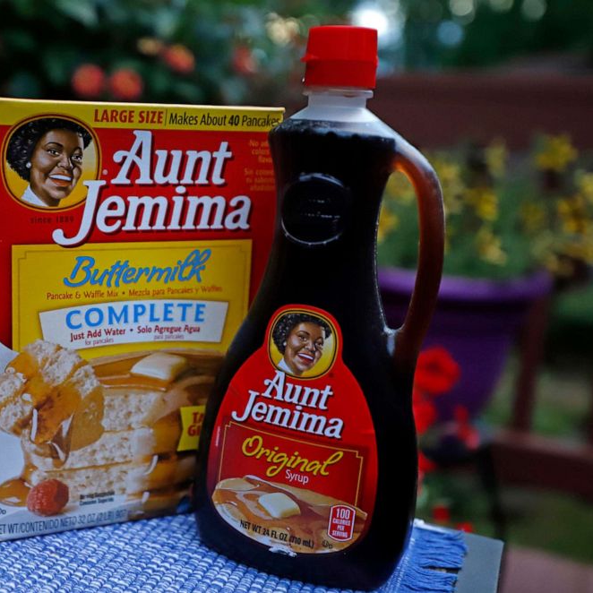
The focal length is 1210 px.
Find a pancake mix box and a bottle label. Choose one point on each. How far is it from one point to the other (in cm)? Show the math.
Pancake mix box: pixel (99, 297), depth ≈ 60.6 cm
Bottle label: pixel (295, 441), depth ≈ 57.2 cm
Difference in the image plane ≈ 11.6 cm
Depth difference = 60.6 − 57.2 = 3.4 cm
Straight-line distance = √(difference in the image plane² + depth difference²) = √(11.6² + 3.4²) = 12.1 cm
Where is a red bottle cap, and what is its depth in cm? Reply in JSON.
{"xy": [341, 56], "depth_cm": 55.2}
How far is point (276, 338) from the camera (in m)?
0.57
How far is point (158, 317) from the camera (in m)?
0.62
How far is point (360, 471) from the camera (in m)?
0.56
